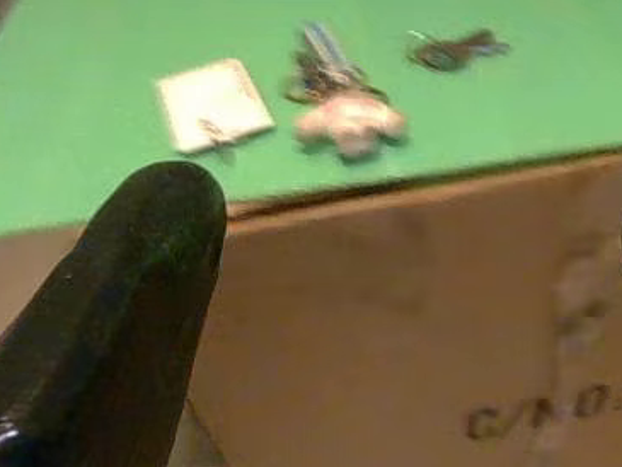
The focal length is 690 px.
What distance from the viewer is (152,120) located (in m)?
0.39

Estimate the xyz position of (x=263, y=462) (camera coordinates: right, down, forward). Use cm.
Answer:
(-3.3, 15.7, 50.2)

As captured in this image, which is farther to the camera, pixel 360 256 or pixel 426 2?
pixel 426 2

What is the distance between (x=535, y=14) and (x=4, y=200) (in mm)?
312

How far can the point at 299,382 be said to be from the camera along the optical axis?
43.1 centimetres

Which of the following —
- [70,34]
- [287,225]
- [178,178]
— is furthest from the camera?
[70,34]

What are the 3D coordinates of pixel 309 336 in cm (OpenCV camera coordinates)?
(-0.1, 5.7, 39.7)

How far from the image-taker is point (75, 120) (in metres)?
0.40

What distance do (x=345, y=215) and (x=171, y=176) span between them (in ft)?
0.79

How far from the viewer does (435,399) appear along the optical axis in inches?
18.44

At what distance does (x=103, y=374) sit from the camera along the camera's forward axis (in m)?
0.07

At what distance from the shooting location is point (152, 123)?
386mm

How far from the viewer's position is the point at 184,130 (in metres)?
0.37

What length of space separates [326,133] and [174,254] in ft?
0.87

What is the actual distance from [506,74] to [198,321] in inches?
12.45

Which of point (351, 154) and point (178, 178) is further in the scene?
point (351, 154)

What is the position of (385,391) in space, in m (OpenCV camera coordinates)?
(0.047, 0.099, 0.451)

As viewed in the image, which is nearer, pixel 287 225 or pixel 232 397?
pixel 287 225

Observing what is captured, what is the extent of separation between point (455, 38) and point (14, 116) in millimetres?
259

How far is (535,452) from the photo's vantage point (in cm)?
55.2

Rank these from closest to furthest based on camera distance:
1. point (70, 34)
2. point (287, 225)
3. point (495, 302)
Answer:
point (287, 225) < point (495, 302) < point (70, 34)

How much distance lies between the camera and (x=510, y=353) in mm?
436

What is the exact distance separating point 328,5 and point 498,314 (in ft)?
0.74
